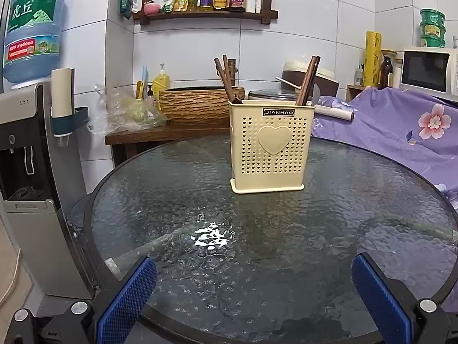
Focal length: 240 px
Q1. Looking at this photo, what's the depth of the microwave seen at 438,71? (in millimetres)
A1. Roughly 777 millimetres.

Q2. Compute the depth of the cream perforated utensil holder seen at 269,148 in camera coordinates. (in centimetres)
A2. Roughly 40.6 centimetres.

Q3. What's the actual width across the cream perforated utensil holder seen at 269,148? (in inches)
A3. Roughly 5.3 inches.

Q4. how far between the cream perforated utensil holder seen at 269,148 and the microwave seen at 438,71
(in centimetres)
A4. Roughly 99.5 centimetres.

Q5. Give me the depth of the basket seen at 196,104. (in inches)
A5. Roughly 34.8 inches.

